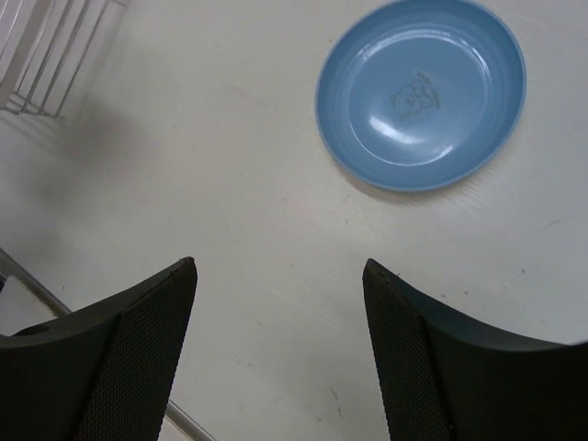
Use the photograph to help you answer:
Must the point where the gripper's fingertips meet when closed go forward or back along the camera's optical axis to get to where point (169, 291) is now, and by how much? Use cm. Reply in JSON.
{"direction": "back", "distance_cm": 3.3}

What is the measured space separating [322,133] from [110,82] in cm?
33.3

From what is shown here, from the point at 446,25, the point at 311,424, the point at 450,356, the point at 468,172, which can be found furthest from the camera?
the point at 311,424

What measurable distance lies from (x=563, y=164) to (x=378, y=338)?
339 millimetres

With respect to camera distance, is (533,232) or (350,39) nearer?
(533,232)

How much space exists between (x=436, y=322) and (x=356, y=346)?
33.7 cm

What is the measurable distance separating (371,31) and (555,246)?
0.29 metres

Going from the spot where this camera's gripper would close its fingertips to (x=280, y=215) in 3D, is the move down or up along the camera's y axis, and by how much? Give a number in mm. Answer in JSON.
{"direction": "up", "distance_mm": 29}

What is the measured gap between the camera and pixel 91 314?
0.09m

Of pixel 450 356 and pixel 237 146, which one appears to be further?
pixel 237 146

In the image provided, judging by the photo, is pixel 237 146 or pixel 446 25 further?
pixel 237 146

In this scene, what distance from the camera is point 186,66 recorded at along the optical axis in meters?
0.47

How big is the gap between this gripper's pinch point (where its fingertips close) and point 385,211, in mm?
268

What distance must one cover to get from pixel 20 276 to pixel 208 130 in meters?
0.38

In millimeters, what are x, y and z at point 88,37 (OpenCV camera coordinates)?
(-302, -277, 522)

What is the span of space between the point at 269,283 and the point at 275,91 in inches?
9.13

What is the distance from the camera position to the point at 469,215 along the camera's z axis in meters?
0.37

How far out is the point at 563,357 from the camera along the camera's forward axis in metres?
0.04

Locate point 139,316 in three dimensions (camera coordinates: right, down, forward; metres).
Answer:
(-0.041, 0.024, 0.094)

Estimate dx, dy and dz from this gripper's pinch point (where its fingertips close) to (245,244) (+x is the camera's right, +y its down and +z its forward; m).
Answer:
(-0.053, 0.006, 0.291)

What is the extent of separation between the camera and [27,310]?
1.742 feet

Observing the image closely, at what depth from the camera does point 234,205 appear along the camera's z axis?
44.6 centimetres

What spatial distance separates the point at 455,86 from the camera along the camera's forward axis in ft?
1.21

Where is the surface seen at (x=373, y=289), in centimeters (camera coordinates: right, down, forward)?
(2.8, 2.3, 12.9)

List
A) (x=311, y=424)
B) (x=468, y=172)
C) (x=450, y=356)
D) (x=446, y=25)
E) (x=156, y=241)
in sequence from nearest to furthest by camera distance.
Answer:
(x=450, y=356) → (x=468, y=172) → (x=446, y=25) → (x=311, y=424) → (x=156, y=241)

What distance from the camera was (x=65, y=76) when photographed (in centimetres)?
53.2

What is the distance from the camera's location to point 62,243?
0.52m
